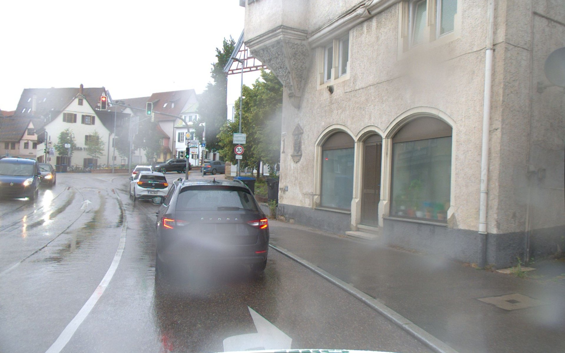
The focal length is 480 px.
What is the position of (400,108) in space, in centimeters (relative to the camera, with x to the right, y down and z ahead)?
(254, -138, 1065)

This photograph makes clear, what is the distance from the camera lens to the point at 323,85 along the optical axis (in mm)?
14247

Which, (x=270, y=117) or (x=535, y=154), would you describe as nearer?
(x=535, y=154)

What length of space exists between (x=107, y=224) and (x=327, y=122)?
730cm

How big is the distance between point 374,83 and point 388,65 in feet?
2.24

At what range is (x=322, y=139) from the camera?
14220 mm

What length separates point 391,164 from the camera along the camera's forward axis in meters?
11.1

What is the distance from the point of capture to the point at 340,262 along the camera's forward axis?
8.48 meters

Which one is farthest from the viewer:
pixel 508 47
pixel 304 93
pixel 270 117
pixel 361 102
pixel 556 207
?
pixel 270 117

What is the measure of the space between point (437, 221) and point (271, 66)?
27.6ft

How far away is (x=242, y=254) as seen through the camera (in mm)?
6624

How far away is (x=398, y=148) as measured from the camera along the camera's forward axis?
11155 millimetres

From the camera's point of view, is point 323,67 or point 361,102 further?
point 323,67

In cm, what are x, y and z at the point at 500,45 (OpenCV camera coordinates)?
(365, -209, 812)

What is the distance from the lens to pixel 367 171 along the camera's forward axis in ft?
39.9

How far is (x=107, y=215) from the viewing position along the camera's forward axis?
1685 centimetres

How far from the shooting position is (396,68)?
10868 mm

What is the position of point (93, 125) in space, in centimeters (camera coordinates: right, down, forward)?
(-2911, -689, 7156)

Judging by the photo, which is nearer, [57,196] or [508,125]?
[508,125]

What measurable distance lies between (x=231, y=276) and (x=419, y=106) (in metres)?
5.64

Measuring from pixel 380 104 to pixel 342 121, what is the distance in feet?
5.78

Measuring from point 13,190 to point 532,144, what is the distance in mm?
21156

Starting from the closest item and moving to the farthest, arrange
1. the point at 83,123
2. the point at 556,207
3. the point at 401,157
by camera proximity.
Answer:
the point at 556,207, the point at 401,157, the point at 83,123
